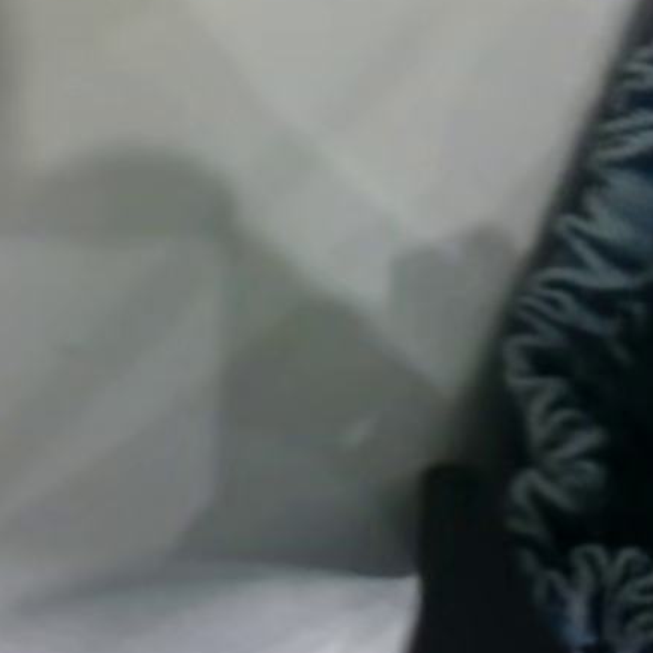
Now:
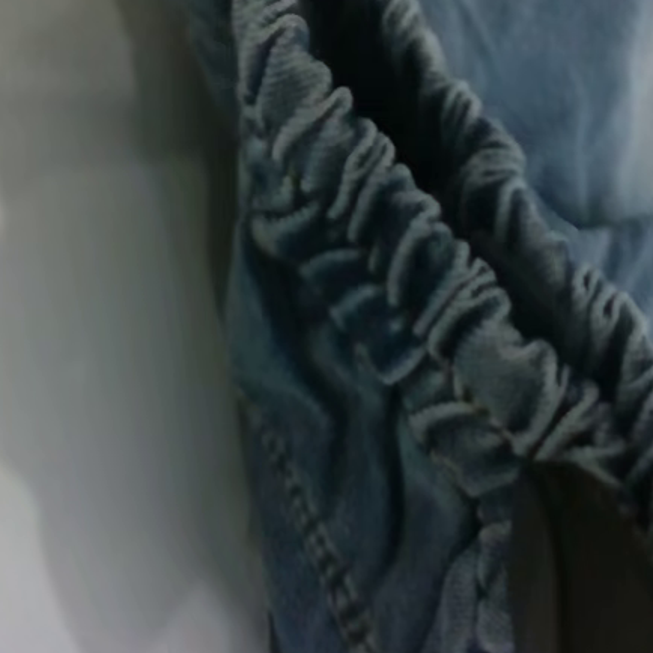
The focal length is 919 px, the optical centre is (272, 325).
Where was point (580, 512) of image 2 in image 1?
on the gripper
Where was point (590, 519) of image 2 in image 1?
on the gripper
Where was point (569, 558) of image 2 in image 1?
on the gripper
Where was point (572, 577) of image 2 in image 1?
on the gripper
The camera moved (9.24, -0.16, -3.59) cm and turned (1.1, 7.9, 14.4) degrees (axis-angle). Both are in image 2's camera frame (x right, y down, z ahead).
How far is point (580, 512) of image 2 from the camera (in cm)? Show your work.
Match in image 1: it moves with the camera, so can't triangulate
Estimated depth ≈ 11.0 cm
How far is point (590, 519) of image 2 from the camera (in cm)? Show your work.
Match in image 1: it moves with the camera, so can't triangulate
Estimated depth ≈ 10.9 cm
